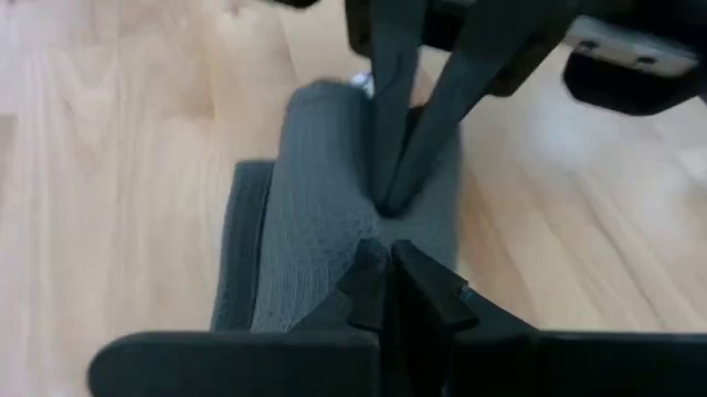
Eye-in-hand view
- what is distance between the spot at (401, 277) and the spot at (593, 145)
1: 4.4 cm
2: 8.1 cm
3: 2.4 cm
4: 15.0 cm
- 4
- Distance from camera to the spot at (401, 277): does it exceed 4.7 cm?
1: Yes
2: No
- 1
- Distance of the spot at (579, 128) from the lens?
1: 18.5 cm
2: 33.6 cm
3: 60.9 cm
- 1
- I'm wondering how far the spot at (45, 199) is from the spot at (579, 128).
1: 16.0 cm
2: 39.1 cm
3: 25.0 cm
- 3
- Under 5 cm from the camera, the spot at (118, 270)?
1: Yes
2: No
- 2
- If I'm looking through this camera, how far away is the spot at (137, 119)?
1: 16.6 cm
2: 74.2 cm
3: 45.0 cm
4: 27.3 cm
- 1
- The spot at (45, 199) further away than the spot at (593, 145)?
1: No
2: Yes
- 1
